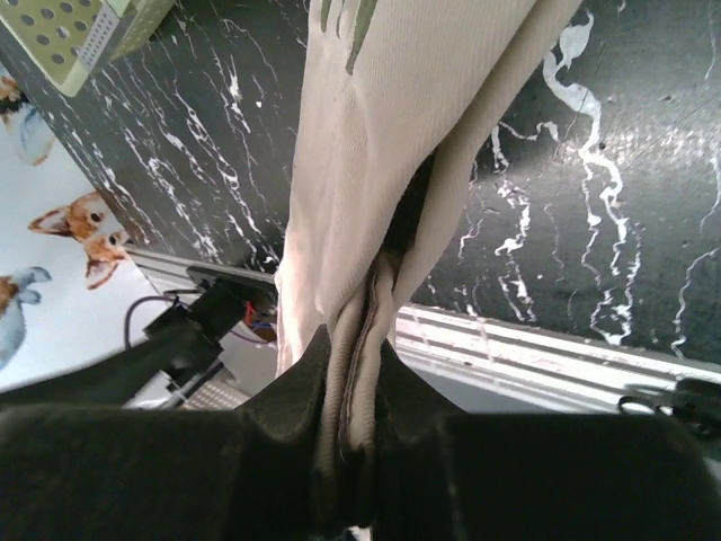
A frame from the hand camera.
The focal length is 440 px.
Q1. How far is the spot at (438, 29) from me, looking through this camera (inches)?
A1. 3.3

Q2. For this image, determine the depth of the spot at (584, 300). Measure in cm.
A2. 29.2

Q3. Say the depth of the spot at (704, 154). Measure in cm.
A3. 20.0

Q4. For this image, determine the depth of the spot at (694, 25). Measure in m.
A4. 0.174

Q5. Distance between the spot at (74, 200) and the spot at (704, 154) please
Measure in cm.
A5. 83.2

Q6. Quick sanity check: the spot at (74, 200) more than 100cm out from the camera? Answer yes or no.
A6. no

